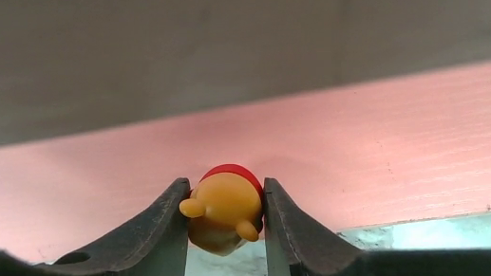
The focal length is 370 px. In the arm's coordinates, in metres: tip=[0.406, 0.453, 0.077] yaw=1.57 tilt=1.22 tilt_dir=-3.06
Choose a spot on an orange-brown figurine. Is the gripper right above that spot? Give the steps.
Orange-brown figurine: pixel (224, 211)
Going straight down, the gripper lands at: (227, 186)
Offset right in the image ≈ 0.005 m
Offset up in the image ≈ -0.013 m
Image right, in the arm's axes = (cos(yaw), sin(yaw)) = (cos(1.57), sin(1.57)) = (0.001, 1.000)
Image up, in the arm's axes = (-sin(yaw), cos(yaw)) = (-1.000, 0.001)
Move = offset right · image right + offset up · image up = 0.005 · (0.001, 1.000) + (-0.013) · (-1.000, 0.001) = (0.013, 0.005) m
New position = tip + move = (0.406, 0.453) + (0.013, 0.005) = (0.419, 0.458) m
Distance to move = √(0.013² + 0.005²) = 0.014 m
Lined up (within 0.02 m)? 0.014 < 0.02, so yes
